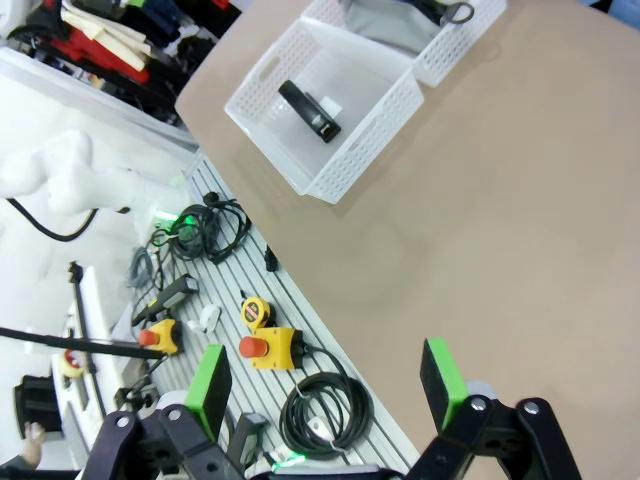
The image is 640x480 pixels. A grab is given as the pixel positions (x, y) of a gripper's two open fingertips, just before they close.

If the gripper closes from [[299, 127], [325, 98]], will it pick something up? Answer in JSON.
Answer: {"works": true}

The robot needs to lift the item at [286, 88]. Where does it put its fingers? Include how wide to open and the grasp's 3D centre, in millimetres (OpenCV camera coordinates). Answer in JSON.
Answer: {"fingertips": [[299, 121], [323, 99]], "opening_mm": 51, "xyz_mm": [-14, -210, 536]}

